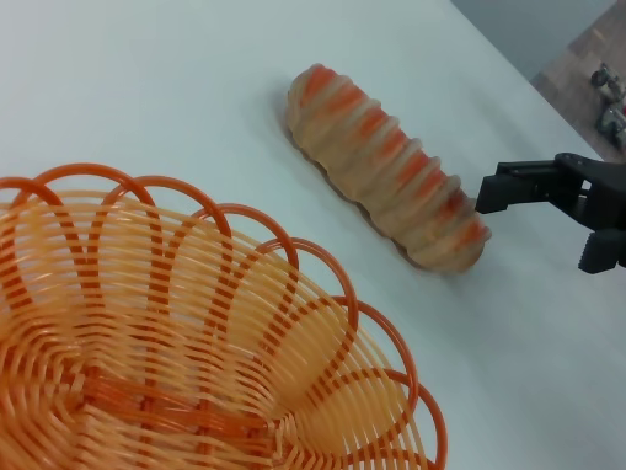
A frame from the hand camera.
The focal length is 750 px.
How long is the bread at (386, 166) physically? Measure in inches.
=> Probably 5 inches.
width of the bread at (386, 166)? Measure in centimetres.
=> Approximately 4 centimetres.
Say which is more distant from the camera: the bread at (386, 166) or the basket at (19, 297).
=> Looks like the bread.
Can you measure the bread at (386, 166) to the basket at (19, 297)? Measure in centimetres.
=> Approximately 22 centimetres.
